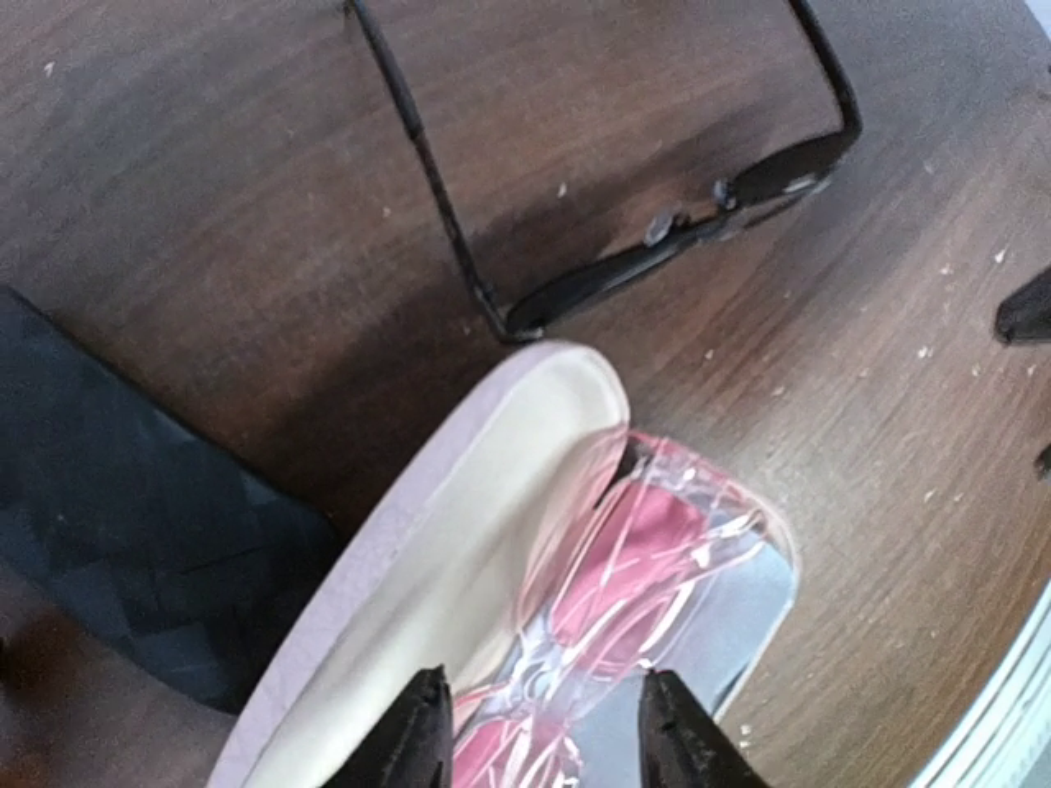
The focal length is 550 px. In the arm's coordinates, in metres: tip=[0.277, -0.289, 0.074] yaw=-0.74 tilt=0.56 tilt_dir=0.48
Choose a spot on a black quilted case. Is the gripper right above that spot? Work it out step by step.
Black quilted case: at (115, 526)
Where the gripper would land: (506, 626)
Offset right in the image ~ -0.096 m
Offset up in the image ~ 0.026 m
Image right, in the arm's axes = (cos(yaw), sin(yaw)) = (cos(-0.74), sin(-0.74)) = (0.738, -0.674)
Image up, in the arm's axes = (-sin(yaw), cos(yaw)) = (0.674, 0.738)
Move = offset right * image right + offset up * image up = -0.096 * (0.738, -0.674) + 0.026 * (0.674, 0.738) = (-0.053, 0.084) m
New position = tip + move = (0.277, -0.289) + (-0.053, 0.084) = (0.224, -0.205) m
Distance to move = sqrt((-0.053)**2 + 0.084**2) = 0.099 m
Lined up (within 0.02 m)? 0.099 >= 0.02, so no
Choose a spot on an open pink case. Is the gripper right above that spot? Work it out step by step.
Open pink case: at (478, 544)
Where the gripper would land: (506, 626)
Offset right in the image ~ -0.009 m
Offset up in the image ~ 0.025 m
Image right, in the arm's axes = (cos(yaw), sin(yaw)) = (cos(-0.74), sin(-0.74)) = (0.738, -0.674)
Image up, in the arm's axes = (-sin(yaw), cos(yaw)) = (0.674, 0.738)
Move = offset right * image right + offset up * image up = -0.009 * (0.738, -0.674) + 0.025 * (0.674, 0.738) = (0.010, 0.025) m
New position = tip + move = (0.277, -0.289) + (0.010, 0.025) = (0.287, -0.264) m
Distance to move = sqrt(0.010**2 + 0.025**2) = 0.027 m
Lined up (within 0.02 m)? 0.027 >= 0.02, so no
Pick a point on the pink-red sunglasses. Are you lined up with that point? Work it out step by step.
Pink-red sunglasses: at (649, 550)
Where the gripper would land: (506, 626)
Offset right in the image ~ 0.036 m
Offset up in the image ~ 0.021 m
Image right, in the arm's axes = (cos(yaw), sin(yaw)) = (cos(-0.74), sin(-0.74)) = (0.738, -0.674)
Image up, in the arm's axes = (-sin(yaw), cos(yaw)) = (0.674, 0.738)
Move = offset right * image right + offset up * image up = 0.036 * (0.738, -0.674) + 0.021 * (0.674, 0.738) = (0.041, -0.009) m
New position = tip + move = (0.277, -0.289) + (0.041, -0.009) = (0.318, -0.298) m
Distance to move = sqrt(0.041**2 + (-0.009)**2) = 0.042 m
Lined up (within 0.02 m)? 0.042 >= 0.02, so no
